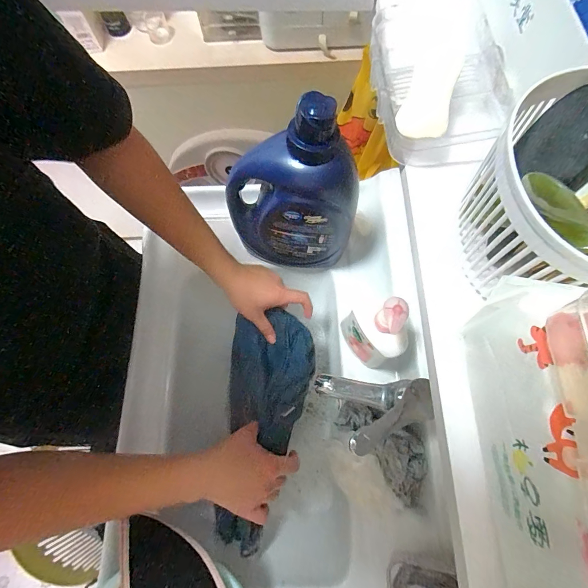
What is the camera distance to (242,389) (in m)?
0.53

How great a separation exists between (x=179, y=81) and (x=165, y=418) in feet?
2.37

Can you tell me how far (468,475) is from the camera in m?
0.19

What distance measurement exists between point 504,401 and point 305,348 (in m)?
0.39

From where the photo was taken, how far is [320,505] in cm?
57.0

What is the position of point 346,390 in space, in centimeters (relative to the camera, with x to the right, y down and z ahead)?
(6.6, 12.2, 42.4)

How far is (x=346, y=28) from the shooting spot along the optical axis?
2.246ft

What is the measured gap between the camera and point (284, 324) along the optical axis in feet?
1.79

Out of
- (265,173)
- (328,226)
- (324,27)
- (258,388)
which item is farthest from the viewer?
(324,27)

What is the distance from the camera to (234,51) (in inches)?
28.83

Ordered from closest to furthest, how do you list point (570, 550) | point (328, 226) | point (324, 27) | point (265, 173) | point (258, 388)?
1. point (570, 550)
2. point (265, 173)
3. point (328, 226)
4. point (258, 388)
5. point (324, 27)

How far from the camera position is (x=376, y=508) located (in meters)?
0.45

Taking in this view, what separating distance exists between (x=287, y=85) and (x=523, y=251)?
2.421 feet

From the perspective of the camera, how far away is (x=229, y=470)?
0.42 meters

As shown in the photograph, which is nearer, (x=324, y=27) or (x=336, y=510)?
(x=336, y=510)

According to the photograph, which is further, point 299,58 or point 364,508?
point 299,58

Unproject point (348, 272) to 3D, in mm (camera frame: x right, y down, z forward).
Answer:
(99, -39, 612)

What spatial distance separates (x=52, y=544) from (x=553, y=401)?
4.096 feet

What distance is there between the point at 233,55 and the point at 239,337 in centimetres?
62.6

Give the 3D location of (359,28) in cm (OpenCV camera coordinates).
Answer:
(13.5, -54.7, 69.0)

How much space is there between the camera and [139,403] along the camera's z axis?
536 millimetres

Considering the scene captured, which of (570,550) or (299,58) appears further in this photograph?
(299,58)

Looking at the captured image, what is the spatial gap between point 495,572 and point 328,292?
0.48 metres
